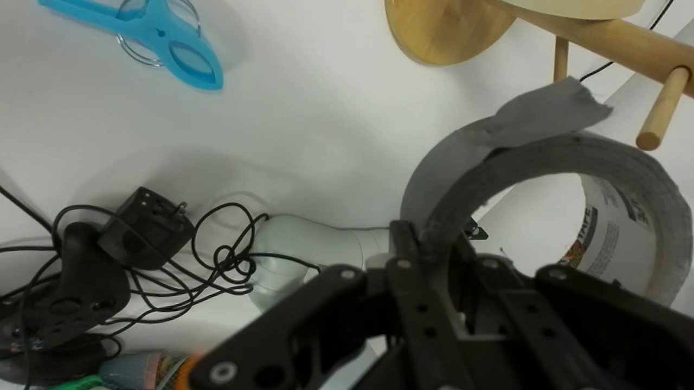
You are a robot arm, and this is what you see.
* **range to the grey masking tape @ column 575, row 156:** 12.8 cm
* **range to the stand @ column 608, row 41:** 24.9 cm
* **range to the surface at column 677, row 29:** 56.0 cm
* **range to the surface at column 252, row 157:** 40.4 cm
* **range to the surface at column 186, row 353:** 55.5 cm
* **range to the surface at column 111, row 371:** 46.4 cm
